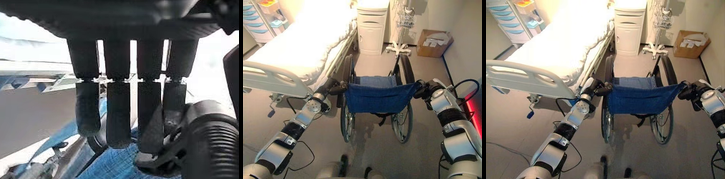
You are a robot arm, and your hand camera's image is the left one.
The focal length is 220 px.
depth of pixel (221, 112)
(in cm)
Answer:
It's about 9.2 centimetres away.
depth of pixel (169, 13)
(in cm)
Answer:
It's about 6.7 centimetres away.
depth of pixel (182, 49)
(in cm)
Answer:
It's about 11.0 centimetres away.
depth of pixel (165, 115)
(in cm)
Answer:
It's about 11.7 centimetres away.
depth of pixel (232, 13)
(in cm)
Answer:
It's about 6.3 centimetres away.
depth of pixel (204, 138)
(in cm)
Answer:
It's about 7.8 centimetres away.
